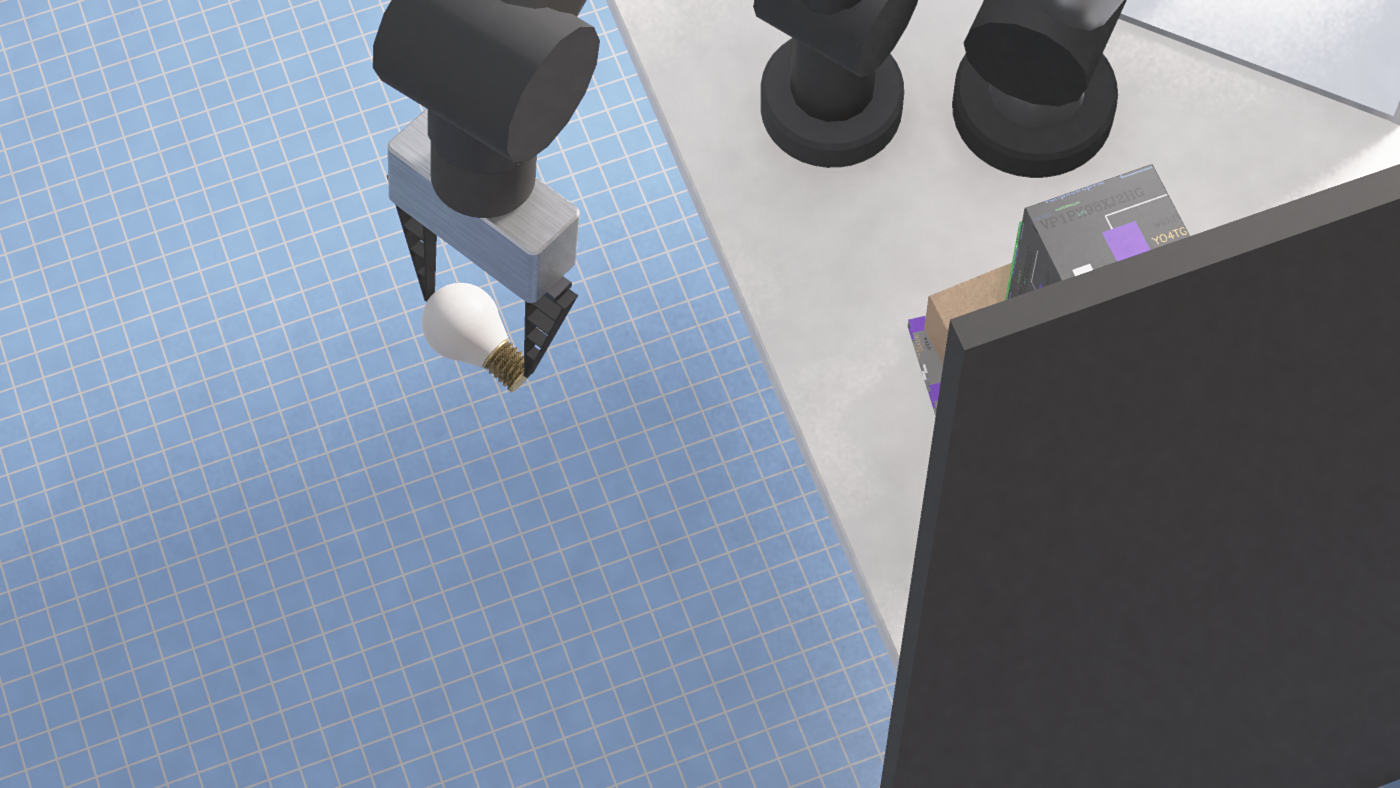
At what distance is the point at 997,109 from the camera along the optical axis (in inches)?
86.64

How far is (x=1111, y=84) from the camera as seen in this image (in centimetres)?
220.9

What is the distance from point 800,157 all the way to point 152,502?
1.10 meters

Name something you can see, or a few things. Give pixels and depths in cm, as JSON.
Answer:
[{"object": "bulb", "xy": [472, 332], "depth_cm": 180.8}]

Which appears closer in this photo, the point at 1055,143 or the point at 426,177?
the point at 426,177

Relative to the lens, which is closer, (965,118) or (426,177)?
(426,177)

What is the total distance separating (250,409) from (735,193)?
3.350 ft

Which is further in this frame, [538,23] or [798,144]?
[798,144]

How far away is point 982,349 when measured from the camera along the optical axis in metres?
1.50

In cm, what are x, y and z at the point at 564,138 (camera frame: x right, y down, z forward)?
(-15.7, -29.7, 321.2)

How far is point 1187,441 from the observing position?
1741mm

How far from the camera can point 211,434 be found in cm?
305.5

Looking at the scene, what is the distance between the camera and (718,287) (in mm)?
3125

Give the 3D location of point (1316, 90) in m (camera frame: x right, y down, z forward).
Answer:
(0.500, -0.246, 2.240)

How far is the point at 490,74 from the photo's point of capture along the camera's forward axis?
1519mm

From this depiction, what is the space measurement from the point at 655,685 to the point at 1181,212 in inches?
37.62

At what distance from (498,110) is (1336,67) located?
3.158 feet

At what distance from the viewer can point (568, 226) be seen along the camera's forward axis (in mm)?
1660
